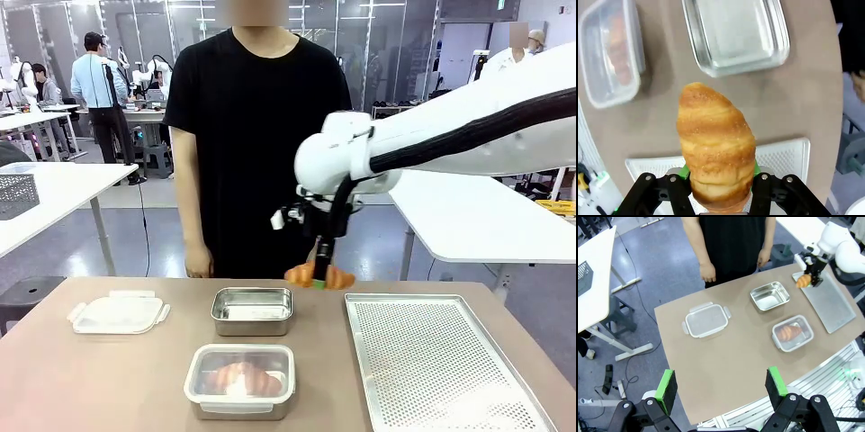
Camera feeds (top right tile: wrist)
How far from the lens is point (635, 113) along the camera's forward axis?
29.7 cm

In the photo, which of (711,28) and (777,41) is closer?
(777,41)

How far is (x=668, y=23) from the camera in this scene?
242mm

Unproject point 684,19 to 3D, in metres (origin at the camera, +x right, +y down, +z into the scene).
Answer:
(-0.062, -0.154, 0.238)

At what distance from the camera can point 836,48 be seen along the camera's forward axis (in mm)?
227

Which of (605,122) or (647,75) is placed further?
(605,122)

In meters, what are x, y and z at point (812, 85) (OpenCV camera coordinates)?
(0.160, -0.044, 0.252)

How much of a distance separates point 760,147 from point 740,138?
207mm

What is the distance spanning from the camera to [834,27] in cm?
21.5

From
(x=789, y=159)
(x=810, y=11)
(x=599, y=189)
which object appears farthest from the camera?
(x=599, y=189)

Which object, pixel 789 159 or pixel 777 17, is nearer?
pixel 777 17

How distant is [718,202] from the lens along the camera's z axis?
0.096m

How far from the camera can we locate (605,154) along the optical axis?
0.343 metres

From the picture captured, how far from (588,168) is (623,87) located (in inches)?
25.29

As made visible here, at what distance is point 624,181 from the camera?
0.364 metres

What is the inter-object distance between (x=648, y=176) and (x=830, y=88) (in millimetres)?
305

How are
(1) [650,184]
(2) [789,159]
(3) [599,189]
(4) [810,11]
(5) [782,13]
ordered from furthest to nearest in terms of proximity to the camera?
(3) [599,189], (2) [789,159], (4) [810,11], (5) [782,13], (1) [650,184]

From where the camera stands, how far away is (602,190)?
46.1 cm

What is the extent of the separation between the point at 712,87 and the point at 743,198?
0.198 metres

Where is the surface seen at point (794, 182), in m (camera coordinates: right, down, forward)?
(0.048, 0.048, 0.092)

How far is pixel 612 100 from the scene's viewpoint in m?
0.229

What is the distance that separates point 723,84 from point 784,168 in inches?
8.27

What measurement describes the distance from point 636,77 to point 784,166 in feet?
1.030
